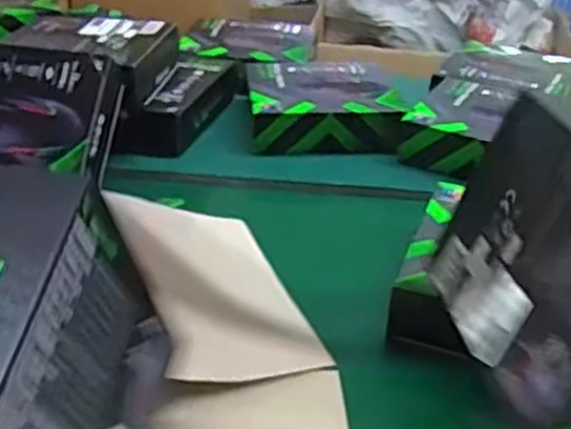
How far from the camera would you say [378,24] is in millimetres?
1655

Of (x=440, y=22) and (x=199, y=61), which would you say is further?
(x=440, y=22)

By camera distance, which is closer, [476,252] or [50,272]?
[50,272]

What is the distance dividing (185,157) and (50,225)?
583 mm

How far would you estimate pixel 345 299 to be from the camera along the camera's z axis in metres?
0.905

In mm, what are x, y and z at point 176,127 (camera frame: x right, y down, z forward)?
(-120, -96, 834)

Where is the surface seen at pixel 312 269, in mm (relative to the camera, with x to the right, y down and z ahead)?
(32, 66, 899)

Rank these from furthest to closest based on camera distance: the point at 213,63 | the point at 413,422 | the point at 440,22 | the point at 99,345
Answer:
1. the point at 440,22
2. the point at 213,63
3. the point at 413,422
4. the point at 99,345

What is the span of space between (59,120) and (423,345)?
0.410 meters

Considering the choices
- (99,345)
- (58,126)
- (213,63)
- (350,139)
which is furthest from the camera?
(213,63)

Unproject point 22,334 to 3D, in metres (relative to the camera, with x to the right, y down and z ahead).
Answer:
(-0.099, 0.045, 0.281)

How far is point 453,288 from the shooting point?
1.752ft

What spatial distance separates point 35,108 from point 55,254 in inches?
19.57

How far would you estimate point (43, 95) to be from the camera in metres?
0.762

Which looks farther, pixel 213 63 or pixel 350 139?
pixel 213 63

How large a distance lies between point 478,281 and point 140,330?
243 millimetres

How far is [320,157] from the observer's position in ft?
2.989

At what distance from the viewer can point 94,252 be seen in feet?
1.089

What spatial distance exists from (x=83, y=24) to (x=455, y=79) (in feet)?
1.516

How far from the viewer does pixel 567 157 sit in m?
0.447

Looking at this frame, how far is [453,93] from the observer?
90.1 cm

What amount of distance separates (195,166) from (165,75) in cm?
11.7

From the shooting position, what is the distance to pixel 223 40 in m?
1.031
